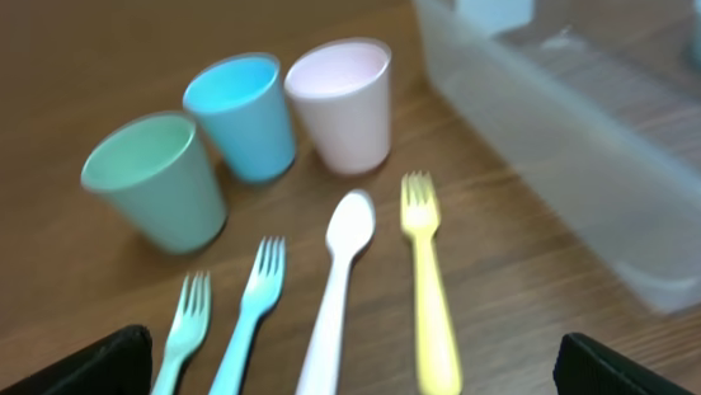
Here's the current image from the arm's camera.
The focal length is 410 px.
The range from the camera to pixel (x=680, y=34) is 319 mm.
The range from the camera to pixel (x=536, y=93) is 228 mm.
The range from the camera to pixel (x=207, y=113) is 303 mm.
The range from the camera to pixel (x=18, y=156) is 496 mm.
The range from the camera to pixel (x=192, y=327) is 267 mm.
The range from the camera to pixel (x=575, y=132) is 209 mm.
